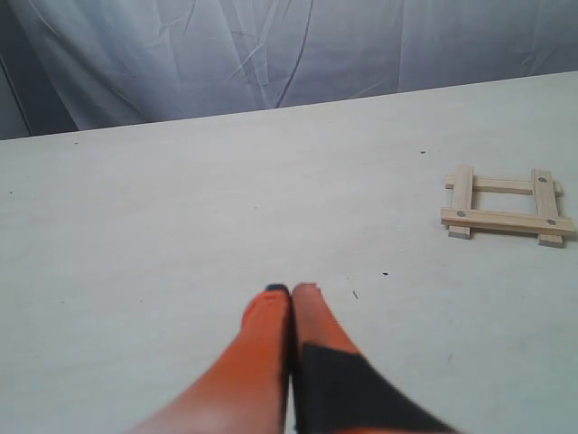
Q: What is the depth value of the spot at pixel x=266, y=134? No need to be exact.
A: 0.62 metres.
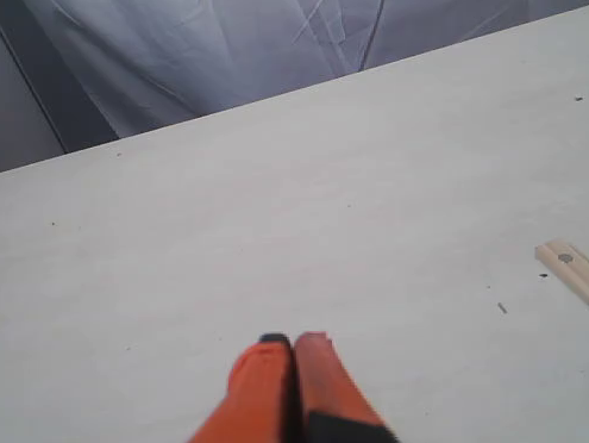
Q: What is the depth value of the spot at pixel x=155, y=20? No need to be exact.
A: 0.75 metres.
